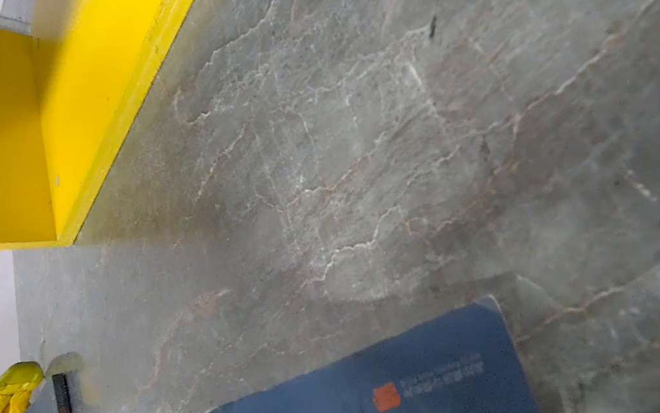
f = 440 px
(1) Which is farther away in this picture, the surface at (444, 26) or the surface at (613, 88)?
Solution: surface at (444, 26)
(2) Which of the surface at (611, 54) or the surface at (453, 9) is the shorter distance from the camera?
Solution: surface at (611, 54)
(3) What's the camera depth reading for the surface at (473, 276)? [millimeters] No need to be exact. Digits only.
Solution: 109
(4) Give me the direct distance from the surface at (638, 106) to the surface at (613, 88). [millimeters] No need to be exact. Digits only.
Solution: 6
(5) What is the direct line distance between the surface at (527, 389) and the surface at (473, 276)? [millimeters] No need to be exact. Digits only.
Solution: 29
(6) Can you measure the surface at (611, 54) to the surface at (453, 9)? [millimeters] No need to be exact. Digits only.
Solution: 45
(7) what depth is the surface at (527, 389) at
[millimeters] No need to be exact. Digits only.
Solution: 95
(8) Give me the depth of the surface at (638, 106). [millimeters] No need to be exact. Digits only.
Solution: 79
